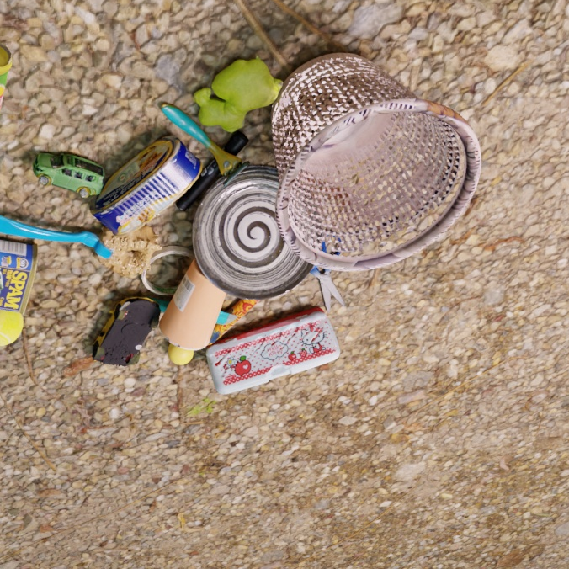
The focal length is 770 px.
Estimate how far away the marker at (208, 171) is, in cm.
99.9
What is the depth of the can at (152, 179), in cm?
96.4
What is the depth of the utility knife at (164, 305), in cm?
115.7
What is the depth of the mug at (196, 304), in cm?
108.5
